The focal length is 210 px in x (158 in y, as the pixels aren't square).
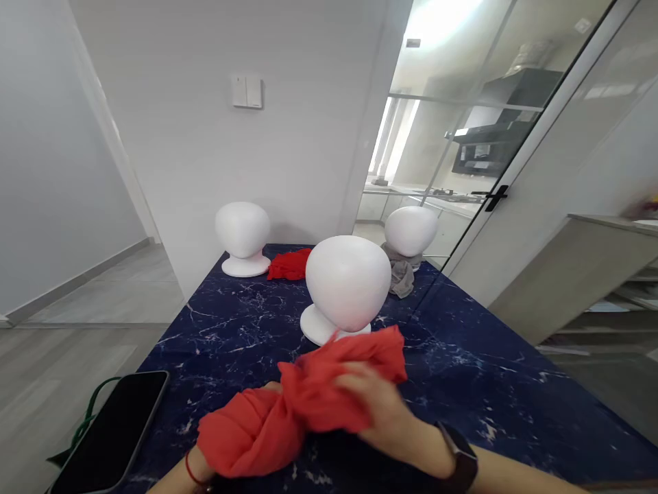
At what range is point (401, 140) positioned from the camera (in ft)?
10.318

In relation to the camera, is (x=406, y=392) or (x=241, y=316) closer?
(x=406, y=392)

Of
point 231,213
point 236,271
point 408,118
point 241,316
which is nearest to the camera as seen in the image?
point 241,316

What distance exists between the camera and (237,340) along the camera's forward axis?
0.428 meters

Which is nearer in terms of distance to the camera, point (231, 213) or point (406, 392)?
point (406, 392)

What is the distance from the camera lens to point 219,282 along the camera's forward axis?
0.604m

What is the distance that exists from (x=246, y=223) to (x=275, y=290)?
0.265 m

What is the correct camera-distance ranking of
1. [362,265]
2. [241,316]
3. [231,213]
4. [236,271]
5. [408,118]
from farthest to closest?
[408,118], [236,271], [231,213], [241,316], [362,265]

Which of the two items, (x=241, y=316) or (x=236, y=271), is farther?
(x=236, y=271)

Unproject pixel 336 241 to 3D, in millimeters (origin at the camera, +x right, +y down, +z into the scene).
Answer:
(12, -15, 410)

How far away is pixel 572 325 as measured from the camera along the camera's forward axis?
1.141m

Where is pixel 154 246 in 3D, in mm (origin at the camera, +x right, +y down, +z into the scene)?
(-1931, 1, 2153)

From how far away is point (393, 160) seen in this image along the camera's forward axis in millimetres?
3197

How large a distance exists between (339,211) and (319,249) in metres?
0.479

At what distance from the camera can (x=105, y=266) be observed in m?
1.792

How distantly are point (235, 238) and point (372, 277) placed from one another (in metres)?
0.402

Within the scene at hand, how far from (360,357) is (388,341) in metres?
0.053

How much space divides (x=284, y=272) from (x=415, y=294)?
1.316ft

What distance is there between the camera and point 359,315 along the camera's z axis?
1.185 ft

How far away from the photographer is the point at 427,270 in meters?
0.816

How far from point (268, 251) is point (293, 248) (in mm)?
110

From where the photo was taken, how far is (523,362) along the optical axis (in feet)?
1.590

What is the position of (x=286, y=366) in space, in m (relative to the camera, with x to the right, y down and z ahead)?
(-0.058, 0.213, 0.278)
